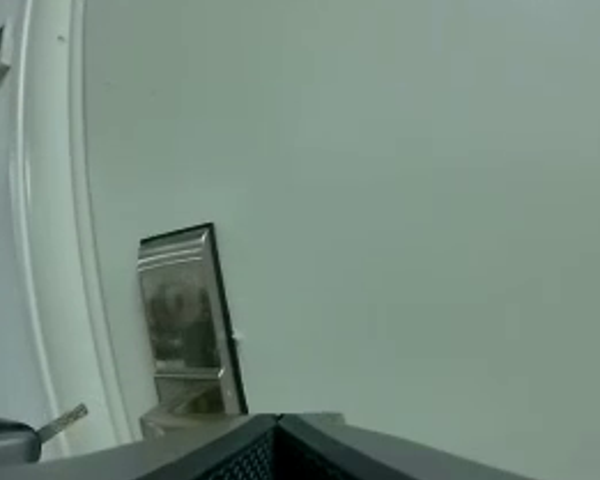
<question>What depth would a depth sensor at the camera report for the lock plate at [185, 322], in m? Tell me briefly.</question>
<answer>Estimated at 0.230 meters.</answer>
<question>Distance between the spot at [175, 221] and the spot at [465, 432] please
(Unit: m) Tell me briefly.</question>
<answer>roughly 0.235 meters</answer>
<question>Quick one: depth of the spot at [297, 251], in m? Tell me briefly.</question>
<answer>Depth: 0.212 meters.</answer>
